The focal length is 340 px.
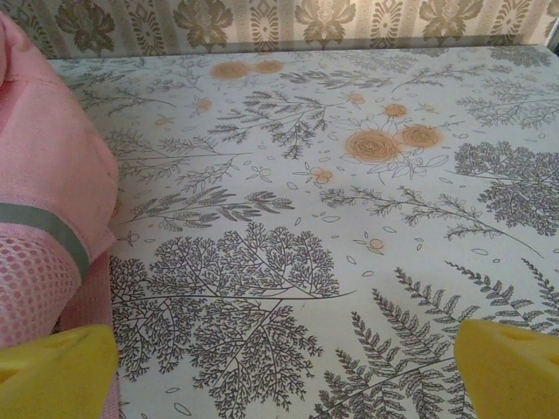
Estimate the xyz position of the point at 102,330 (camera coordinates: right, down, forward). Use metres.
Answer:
(-0.047, 0.032, 0.088)

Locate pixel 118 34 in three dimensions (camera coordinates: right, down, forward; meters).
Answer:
(-0.199, -0.212, 0.409)

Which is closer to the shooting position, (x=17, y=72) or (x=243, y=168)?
(x=17, y=72)

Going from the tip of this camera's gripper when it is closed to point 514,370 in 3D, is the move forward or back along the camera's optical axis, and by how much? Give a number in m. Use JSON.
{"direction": "back", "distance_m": 0.022}

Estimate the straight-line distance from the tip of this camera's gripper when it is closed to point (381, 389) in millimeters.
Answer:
84

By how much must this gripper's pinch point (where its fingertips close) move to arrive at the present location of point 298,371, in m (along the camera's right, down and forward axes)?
(0.006, 0.039, 0.063)

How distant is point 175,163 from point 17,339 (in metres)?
0.16

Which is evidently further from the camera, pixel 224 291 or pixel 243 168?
pixel 243 168

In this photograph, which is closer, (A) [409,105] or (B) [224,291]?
(B) [224,291]

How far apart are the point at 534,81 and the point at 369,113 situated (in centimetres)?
16.9

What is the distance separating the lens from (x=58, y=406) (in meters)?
0.07

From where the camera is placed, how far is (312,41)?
0.41 m

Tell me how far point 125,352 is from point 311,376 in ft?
0.30

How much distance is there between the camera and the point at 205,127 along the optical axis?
0.29 m

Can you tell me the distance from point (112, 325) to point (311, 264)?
11.0 centimetres

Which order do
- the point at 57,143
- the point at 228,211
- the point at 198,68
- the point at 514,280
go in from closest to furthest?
the point at 57,143 < the point at 514,280 < the point at 228,211 < the point at 198,68

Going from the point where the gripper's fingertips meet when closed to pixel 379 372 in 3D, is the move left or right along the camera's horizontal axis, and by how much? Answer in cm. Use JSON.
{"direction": "right", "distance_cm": 4.3}

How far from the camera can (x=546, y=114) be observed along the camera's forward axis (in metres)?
0.28

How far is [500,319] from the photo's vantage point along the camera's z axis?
0.552 feet

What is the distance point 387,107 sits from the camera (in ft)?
0.97

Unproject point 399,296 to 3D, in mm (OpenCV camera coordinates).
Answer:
(62, 46, 179)

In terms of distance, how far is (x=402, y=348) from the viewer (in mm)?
161

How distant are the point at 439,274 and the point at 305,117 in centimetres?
17.0

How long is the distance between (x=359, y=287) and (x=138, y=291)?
0.12 m

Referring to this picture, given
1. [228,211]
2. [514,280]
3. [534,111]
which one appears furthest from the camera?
[534,111]

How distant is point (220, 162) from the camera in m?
0.26

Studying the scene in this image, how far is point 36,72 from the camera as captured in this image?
176 millimetres
